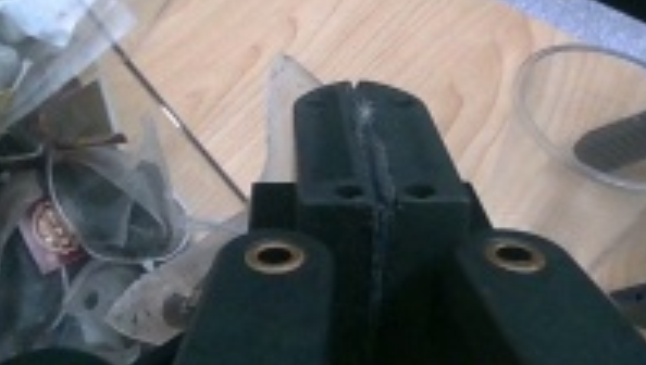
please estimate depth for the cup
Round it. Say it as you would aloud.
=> Twenty-eight centimetres.
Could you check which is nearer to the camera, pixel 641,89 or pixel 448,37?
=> Pixel 641,89.
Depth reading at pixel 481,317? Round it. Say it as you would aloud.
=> Seven centimetres.
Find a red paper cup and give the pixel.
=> Not found.
